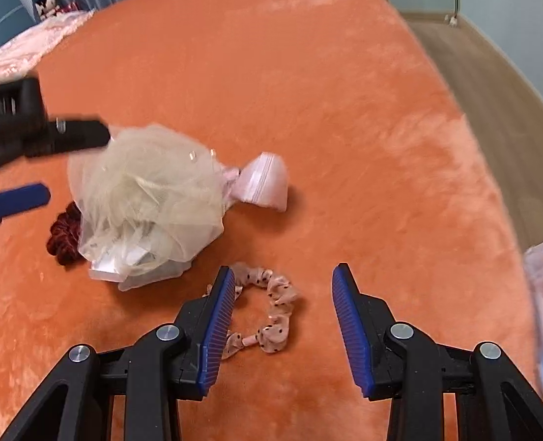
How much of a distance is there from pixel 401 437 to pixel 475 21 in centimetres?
203.4

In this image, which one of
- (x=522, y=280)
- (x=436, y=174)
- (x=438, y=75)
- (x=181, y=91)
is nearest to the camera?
(x=522, y=280)

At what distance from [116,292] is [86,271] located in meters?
0.053

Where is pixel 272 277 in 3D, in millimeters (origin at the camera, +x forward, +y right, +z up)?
(218, 1, -41)

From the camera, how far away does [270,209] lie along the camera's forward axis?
267mm

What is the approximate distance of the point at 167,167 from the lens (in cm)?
20.3

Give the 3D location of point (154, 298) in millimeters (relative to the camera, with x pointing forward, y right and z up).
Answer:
(240, -99, -67)

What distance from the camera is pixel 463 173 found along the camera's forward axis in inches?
9.90

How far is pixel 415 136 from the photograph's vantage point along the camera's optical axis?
0.931 feet

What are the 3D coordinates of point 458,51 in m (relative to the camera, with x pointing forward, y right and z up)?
(1.200, 0.984, 0.873)

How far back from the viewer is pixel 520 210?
70.3 cm

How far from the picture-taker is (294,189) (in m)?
0.275

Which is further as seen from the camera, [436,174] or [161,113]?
[161,113]

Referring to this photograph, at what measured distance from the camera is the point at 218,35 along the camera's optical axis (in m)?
0.525

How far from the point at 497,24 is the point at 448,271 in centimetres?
166.4

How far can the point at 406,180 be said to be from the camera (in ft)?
0.841

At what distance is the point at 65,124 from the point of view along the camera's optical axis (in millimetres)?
110

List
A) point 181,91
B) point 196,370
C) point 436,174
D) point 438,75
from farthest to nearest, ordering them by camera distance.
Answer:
point 181,91
point 438,75
point 436,174
point 196,370

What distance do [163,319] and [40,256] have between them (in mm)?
207

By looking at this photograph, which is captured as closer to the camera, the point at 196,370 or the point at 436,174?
the point at 196,370

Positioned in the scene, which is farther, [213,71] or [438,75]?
[213,71]

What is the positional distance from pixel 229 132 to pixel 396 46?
0.303 metres

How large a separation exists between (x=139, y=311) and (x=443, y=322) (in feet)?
0.782
